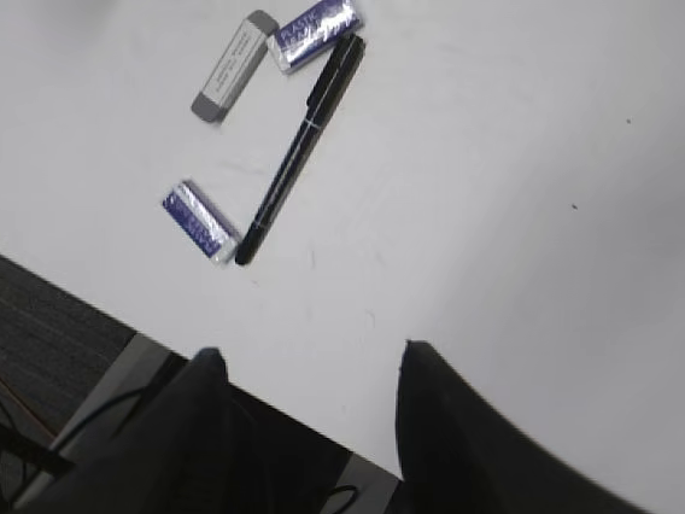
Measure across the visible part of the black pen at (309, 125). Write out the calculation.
Actual size ≈ 13.7 cm
Endpoints: (238, 264), (356, 36)
Size in the image = √((356 - 238)² + (264 - 36)²) = 257 px
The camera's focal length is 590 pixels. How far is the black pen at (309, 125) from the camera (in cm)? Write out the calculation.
Distance from the camera = focal length · actual size / size in the image = 590 · 13.7 / 257 = 31.5 cm
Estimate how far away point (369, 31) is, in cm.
30.6
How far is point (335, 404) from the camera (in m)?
0.347
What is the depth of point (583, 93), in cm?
29.0
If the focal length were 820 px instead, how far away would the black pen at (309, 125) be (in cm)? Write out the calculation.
Distance from the camera = focal length · actual size / size in the image = 820 · 13.7 / 257 = 43.7 cm
